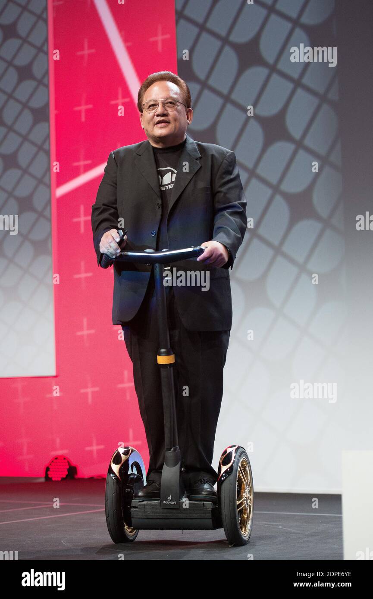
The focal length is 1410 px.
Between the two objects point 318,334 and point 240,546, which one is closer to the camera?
point 240,546

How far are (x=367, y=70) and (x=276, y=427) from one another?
2083 millimetres

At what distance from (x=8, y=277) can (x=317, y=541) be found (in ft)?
15.5

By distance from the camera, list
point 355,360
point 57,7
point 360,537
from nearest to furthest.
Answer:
point 360,537 → point 355,360 → point 57,7

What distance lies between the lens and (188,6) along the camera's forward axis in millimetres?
8602

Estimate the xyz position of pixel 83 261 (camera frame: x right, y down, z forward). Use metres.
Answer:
(-0.66, -0.25, 9.09)

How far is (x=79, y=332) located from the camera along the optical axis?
9047 mm

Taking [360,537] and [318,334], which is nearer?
[360,537]

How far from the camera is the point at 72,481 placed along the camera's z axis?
8.79m

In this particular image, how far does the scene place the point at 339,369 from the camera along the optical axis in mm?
7840

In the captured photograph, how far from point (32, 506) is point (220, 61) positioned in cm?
292

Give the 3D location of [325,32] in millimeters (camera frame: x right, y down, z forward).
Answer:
(790, -1523, 8039)

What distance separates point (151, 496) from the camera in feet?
16.3

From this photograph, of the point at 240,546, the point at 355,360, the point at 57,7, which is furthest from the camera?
the point at 57,7

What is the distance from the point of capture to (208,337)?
5129mm

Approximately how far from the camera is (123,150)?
5395 mm

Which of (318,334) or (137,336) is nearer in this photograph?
(137,336)

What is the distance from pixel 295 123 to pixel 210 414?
3389 millimetres

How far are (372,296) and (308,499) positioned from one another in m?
1.18

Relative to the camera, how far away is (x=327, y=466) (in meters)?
7.86

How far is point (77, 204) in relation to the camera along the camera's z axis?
30.0 ft

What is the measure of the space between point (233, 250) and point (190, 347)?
1.45 ft

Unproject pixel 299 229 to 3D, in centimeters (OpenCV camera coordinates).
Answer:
(65, -40, 809)
